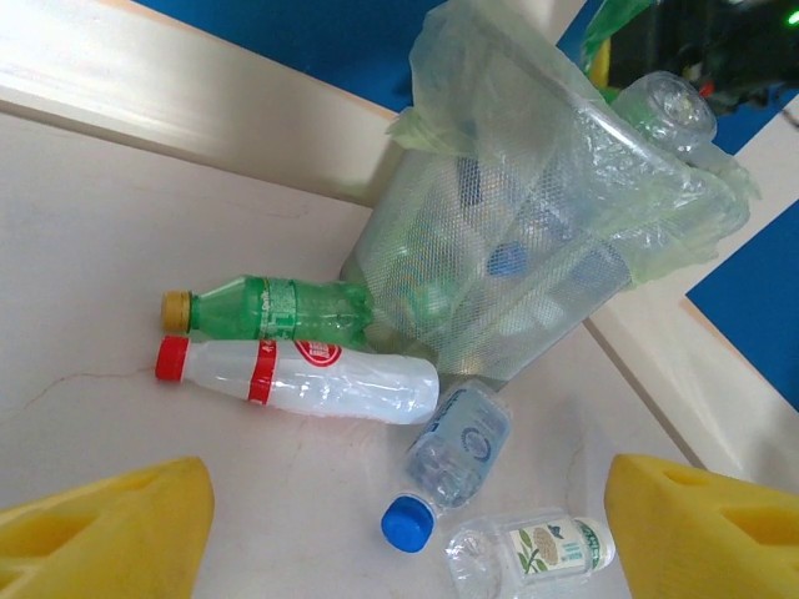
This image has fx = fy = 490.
As pictured, are the gripper fingers to the right or the left of the green bottle @ column 254, row 306?
right
In the frame, are the gripper jaws left or right of the red cap @ column 172, row 350?
right
Keeping the blue cap @ column 408, row 523 where it is, which way must the green bottle @ column 254, row 306 be moved to reach it, right or left?
right
Which way across the photo must the white red-capped bottle @ column 306, row 377 be dragged so that it reaches the red cap @ column 172, row 350? Answer right or left.
left
